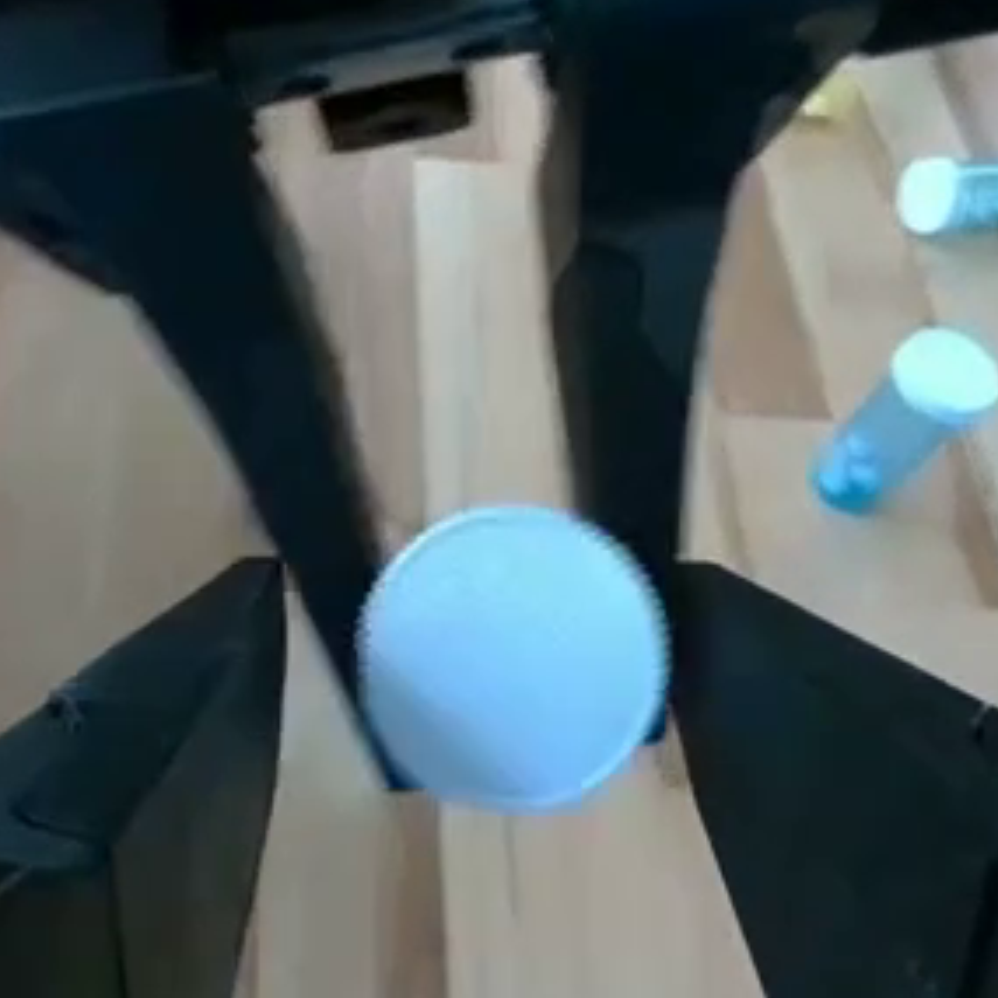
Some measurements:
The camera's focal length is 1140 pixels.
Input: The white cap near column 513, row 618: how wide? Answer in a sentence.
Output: That'd be about 2.7cm.
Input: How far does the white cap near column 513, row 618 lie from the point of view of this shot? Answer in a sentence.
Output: I'd say 10.1cm.
